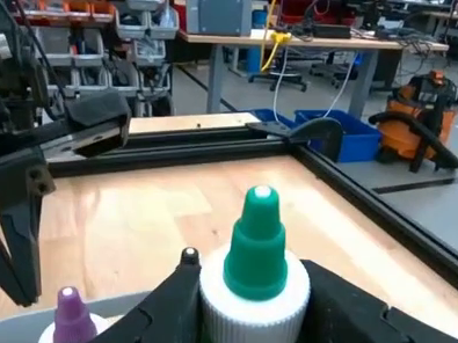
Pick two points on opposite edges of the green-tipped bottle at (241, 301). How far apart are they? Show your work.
Real span: about 2.3 cm
Edge pixels: (203, 299), (305, 305)
Apparent span = sqrt((305 - 203)^2 + (305 - 299)^2) = 102 px
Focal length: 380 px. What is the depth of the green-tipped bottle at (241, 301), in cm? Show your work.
Depth = focal length * real span / apparent span = 380 * 2.3 / 102 = 8.6 cm
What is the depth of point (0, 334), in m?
0.17
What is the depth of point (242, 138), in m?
0.55
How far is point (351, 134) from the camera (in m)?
2.46
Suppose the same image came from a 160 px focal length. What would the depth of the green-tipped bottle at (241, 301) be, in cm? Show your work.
Depth = focal length * real span / apparent span = 160 * 2.3 / 102 = 3.6 cm
